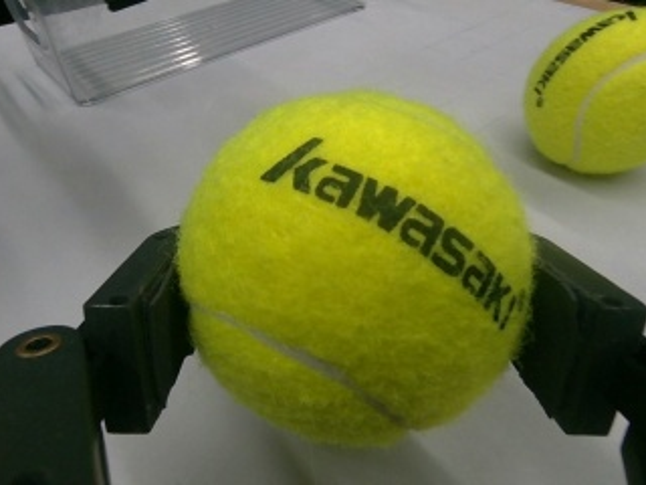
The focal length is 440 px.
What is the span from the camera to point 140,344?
6.3cm

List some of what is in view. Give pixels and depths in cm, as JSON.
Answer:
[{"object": "yellow tennis ball", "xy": [354, 267], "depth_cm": 4.9}]

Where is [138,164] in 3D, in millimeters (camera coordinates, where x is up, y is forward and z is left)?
(39, 215, 92)

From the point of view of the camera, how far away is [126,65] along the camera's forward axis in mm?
293

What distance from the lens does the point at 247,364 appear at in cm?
5.5

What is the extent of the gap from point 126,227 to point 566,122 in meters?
0.187

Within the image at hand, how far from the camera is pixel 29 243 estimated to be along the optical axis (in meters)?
0.177

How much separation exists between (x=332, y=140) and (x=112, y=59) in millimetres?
310

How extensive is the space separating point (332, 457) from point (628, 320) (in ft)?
0.277

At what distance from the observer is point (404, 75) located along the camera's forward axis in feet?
0.920

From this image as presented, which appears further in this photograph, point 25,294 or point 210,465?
point 25,294

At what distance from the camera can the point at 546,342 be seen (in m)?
0.073

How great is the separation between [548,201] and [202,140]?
0.169m

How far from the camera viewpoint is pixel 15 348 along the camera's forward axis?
59 millimetres

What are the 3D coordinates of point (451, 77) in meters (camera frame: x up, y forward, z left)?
(0.103, 0.278, -0.080)

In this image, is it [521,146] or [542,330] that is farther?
[521,146]

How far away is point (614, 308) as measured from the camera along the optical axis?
6.3cm

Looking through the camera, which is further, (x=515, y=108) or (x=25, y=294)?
(x=515, y=108)
